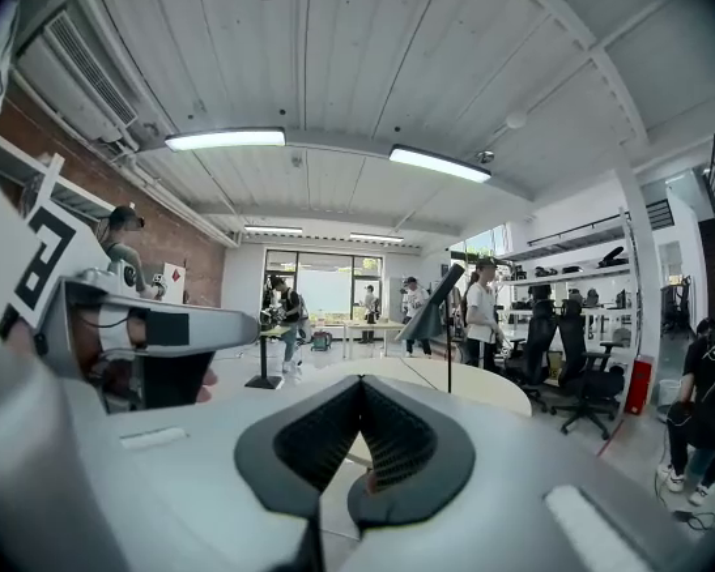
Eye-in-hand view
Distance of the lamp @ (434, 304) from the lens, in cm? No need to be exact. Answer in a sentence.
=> The camera is separated from the lamp @ (434, 304) by 53 cm.
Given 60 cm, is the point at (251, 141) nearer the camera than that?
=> no
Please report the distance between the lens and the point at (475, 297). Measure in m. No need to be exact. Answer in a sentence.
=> The point at (475, 297) appears at a camera distance of 1.39 m.
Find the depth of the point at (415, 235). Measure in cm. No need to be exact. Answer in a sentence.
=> The point at (415, 235) sits 379 cm from the camera.
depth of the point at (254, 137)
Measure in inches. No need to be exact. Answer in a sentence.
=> The point at (254, 137) sits 44 in from the camera.
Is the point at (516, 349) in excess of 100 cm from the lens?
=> yes
